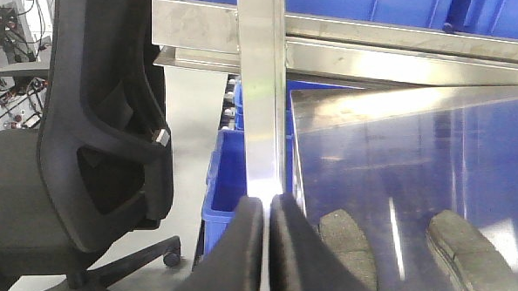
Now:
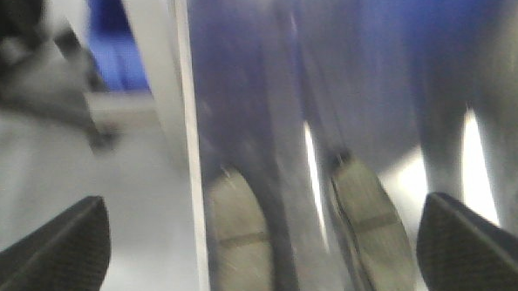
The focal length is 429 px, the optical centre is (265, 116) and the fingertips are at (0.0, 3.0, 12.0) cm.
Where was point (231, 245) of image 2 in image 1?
[339, 254]
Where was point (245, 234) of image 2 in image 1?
[351, 248]
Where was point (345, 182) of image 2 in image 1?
[439, 224]
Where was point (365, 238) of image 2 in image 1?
[464, 260]
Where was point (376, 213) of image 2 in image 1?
[472, 244]
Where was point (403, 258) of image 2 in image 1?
[506, 278]
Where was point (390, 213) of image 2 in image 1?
[486, 245]
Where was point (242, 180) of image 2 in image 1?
[346, 214]
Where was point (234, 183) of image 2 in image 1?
[339, 215]
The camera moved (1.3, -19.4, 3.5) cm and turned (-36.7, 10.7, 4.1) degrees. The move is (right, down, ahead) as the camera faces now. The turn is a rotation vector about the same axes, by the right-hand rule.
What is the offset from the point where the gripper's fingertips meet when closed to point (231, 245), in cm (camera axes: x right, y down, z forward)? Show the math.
Same point in image 1: (339, 254)
Lens distortion: small
Corrected for the turn = (339, 254) rotated by (36.7, -10.7, -4.1) degrees = (255, -34)
Shift in y = -34 - 245 = -279 px
Pixels from centre = -34 - 116 = -150 px
Depth = (focal length * move down - pixels from centre * move ahead) / shift = (429 * (-19.4) - (-150) * 3.5) / (-279) = (-8322.6 - (-525)) / (-279) = -7797.6 / (-279) = 27.9 cm
Right of the camera = (x - centre x) * depth / focal length = (231 - 265) * 27.9 / 429 = -2.2 cm
Down from the camera = (y - centre y) * depth / focal length = (245 - 116) * 27.9 / 429 = 8.4 cm
Offset = (right, down, depth) - fingertips = (-2.2, 8.4, 27.9) - (0.0, 3.0, 12.0) = (-2.2, 5.4, 15.9) cm
Between the fingers? no
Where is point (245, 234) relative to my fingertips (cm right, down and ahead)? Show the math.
Same point in image 1: (351, 248)
Lens distortion: small
Corrected for the turn = (351, 248) rotated by (36.7, -10.7, -4.1) degrees = (267, -41)
Shift in y = -41 - 234 = -275 px
Pixels from centre = -41 - 116 = -157 px
Depth = (focal length * move down - pixels from centre * move ahead) / shift = (429 * (-19.4) - (-157) * 3.5) / (-275) = (-8322.6 - (-549.5)) / (-275) = -7773.1 / (-275) = 28.3 cm
Right of the camera = (x - centre x) * depth / focal length = (245 - 265) * 28.3 / 429 = -1.3 cm
Down from the camera = (y - centre y) * depth / focal length = (234 - 116) * 28.3 / 429 = 7.8 cm
Offset = (right, down, depth) - fingertips = (-1.3, 7.8, 28.3) - (0.0, 3.0, 12.0) = (-1.3, 4.8, 16.3) cm
Between the fingers? no
